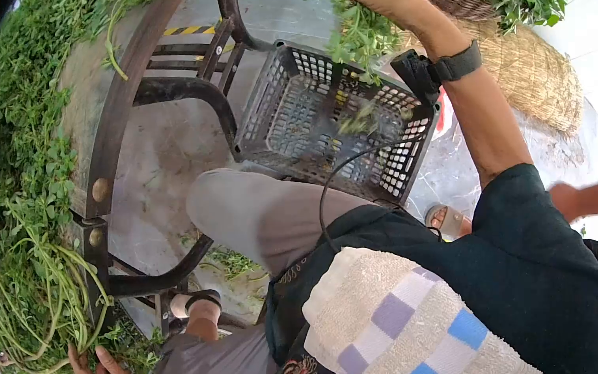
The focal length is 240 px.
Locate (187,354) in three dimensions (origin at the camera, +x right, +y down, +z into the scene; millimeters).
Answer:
(-197, 274, 306)

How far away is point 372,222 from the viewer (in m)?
0.337

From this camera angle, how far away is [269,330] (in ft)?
1.075

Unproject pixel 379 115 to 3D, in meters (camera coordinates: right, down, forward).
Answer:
(0.297, -0.275, 0.851)

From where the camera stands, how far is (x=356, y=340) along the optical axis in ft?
0.458

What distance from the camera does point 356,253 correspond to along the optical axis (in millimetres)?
186

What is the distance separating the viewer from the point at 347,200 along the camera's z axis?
39.8 centimetres

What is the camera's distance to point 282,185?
400mm

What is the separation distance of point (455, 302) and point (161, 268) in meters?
1.222

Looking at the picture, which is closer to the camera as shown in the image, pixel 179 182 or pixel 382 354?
pixel 382 354

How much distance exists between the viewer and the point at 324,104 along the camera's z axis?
87.0 cm

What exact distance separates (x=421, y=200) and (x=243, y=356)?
0.884 metres

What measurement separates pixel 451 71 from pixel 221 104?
1.941 feet

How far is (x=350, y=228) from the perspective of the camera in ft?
1.088

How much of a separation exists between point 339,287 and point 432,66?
23.7 cm

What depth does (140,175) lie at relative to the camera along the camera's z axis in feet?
3.355

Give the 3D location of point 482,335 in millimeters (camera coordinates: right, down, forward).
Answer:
(97, 78, 83)

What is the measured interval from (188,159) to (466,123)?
1.030 m
